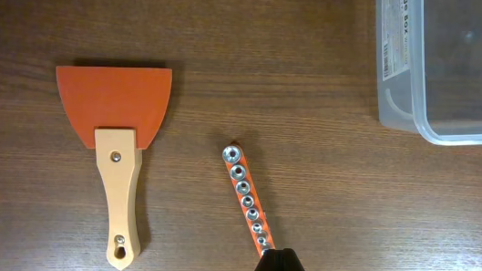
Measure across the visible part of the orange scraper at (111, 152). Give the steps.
Physical size ≈ 17.4 cm
Edge pixels: (109, 262), (114, 67)
Size in pixels = √((114 - 109)² + (262 - 67)²) = 195 px
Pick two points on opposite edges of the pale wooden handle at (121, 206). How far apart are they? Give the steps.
Physical size ≈ 12.6 cm
Edge pixels: (117, 128), (125, 267)
Size in pixels = √((125 - 117)² + (267 - 128)²) = 139 px
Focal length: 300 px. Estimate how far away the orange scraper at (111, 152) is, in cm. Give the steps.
Depth = focal length × physical size / size in pixels = 300 × 17.4 / 195 = 26.8 cm
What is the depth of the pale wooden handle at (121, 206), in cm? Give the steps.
Depth = focal length × physical size / size in pixels = 300 × 12.6 / 139 = 27.2 cm
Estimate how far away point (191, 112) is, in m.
0.273
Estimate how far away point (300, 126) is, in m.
0.278
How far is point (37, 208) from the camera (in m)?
0.277
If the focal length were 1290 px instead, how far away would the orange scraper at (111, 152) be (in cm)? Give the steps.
Depth = focal length × physical size / size in pixels = 1290 × 17.4 / 195 = 115.1 cm
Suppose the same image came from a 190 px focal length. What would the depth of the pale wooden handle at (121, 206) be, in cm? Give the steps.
Depth = focal length × physical size / size in pixels = 190 × 12.6 / 139 = 17.2 cm
